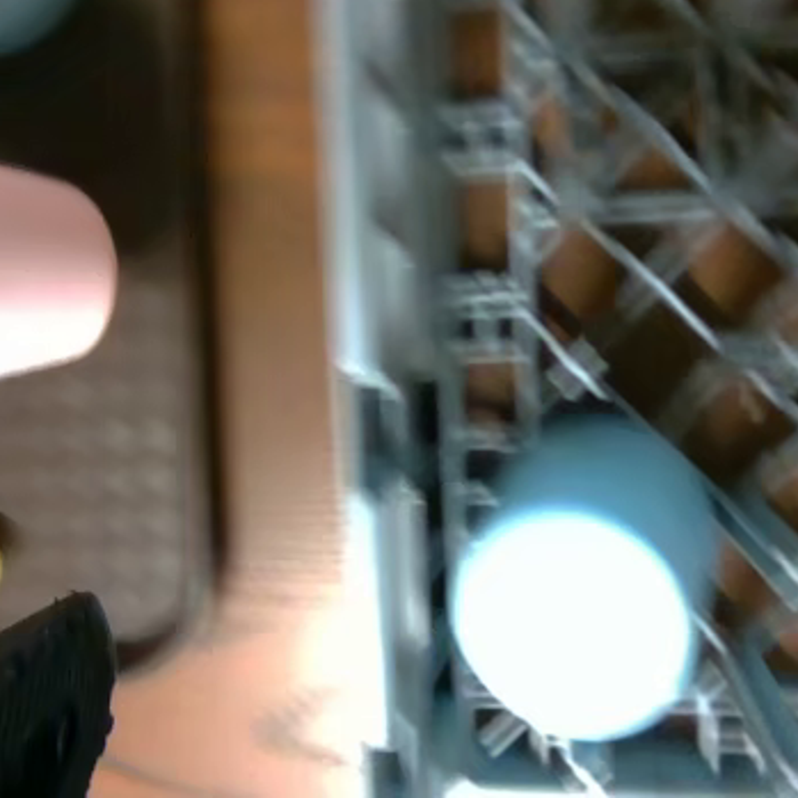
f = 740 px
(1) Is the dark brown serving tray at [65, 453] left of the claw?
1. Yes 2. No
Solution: 1
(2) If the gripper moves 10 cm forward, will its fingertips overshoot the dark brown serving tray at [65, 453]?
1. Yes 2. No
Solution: 2
